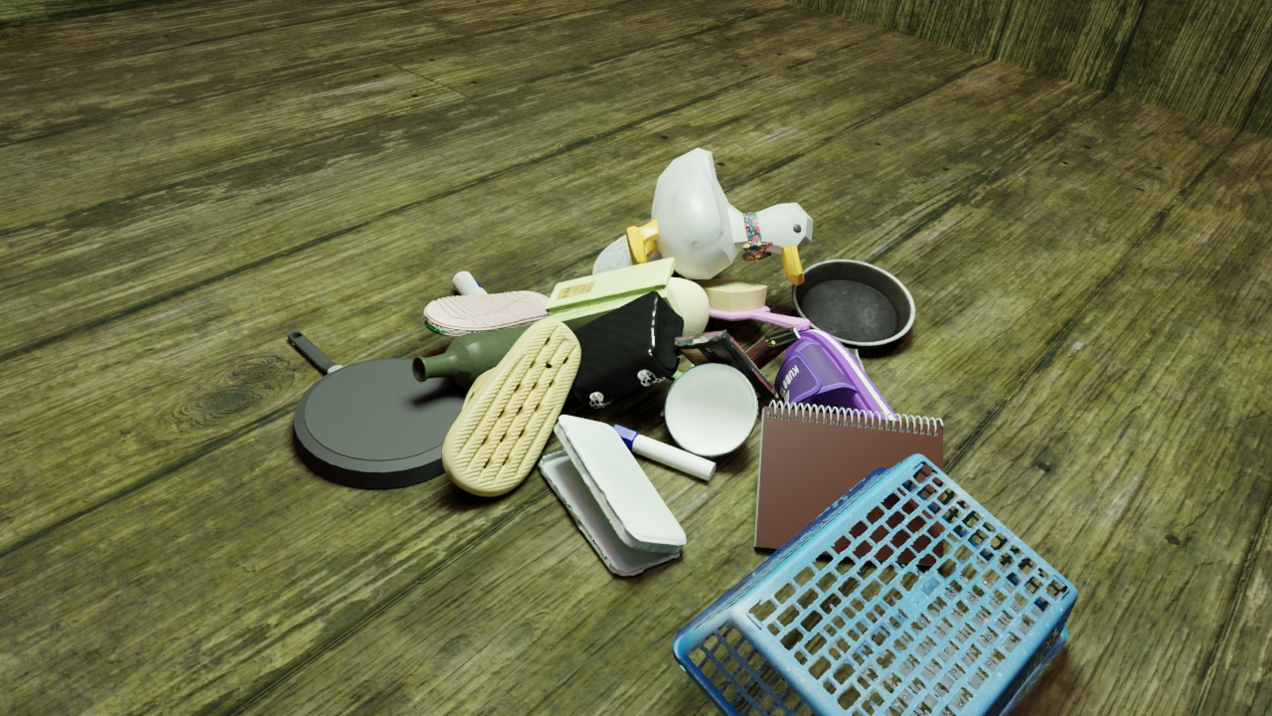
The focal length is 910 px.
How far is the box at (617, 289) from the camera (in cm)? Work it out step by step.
Opposite edges: (546, 305), (673, 273)
Real size across the line of sight ≈ 18.1 cm
Size in the image = √((673 − 546)² + (305 − 273)²) = 131 px
Depth = focal length × real size ÷ size in the image = 910 × 18.1 ÷ 131 = 125.7 cm
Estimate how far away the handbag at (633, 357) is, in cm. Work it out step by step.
Opposite edges: (664, 298), (568, 407)
Real size across the line of sight ≈ 18.9 cm
Size in the image = √((664 − 568)² + (407 − 298)²) = 145 px
Depth = focal length × real size ÷ size in the image = 910 × 18.9 ÷ 145 = 118.6 cm
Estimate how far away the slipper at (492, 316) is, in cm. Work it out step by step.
Opposite edges: (422, 318), (547, 309)
Real size across the line of sight ≈ 17.5 cm
Size in the image = √((547 − 422)² + (318 − 309)²) = 125 px
Depth = focal length × real size ÷ size in the image = 910 × 17.5 ÷ 125 = 127.4 cm
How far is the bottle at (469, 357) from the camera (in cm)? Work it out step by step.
Opposite edges: (418, 381), (526, 327)
Real size across the line of sight ≈ 15.5 cm
Size in the image = √((526 − 418)² + (381 − 327)²) = 121 px
Depth = focal length × real size ÷ size in the image = 910 × 15.5 ÷ 121 = 116.6 cm
